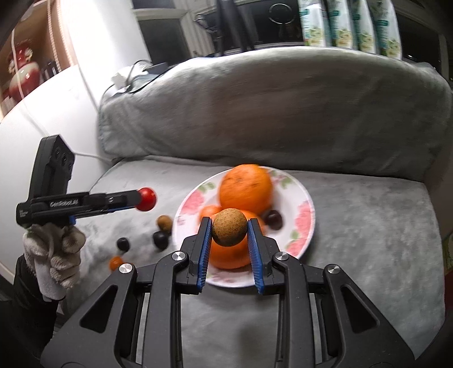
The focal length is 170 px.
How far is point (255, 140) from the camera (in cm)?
28.0
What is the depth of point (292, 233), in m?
0.186
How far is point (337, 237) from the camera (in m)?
0.176
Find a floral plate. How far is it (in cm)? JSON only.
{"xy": [293, 202], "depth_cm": 21.3}
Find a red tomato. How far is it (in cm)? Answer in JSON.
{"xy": [148, 196], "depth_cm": 19.8}
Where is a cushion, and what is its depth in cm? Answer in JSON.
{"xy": [297, 107], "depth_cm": 21.6}
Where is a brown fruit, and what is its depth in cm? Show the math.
Pixel: (230, 221)
Endpoints: (229, 208), (229, 246)
Span in the image = 246 - 208 = 38 px
Actual span ≈ 2.6 cm
Depth = focal length × actual span / span in the image = 170 × 2.6 / 38 = 11.6 cm
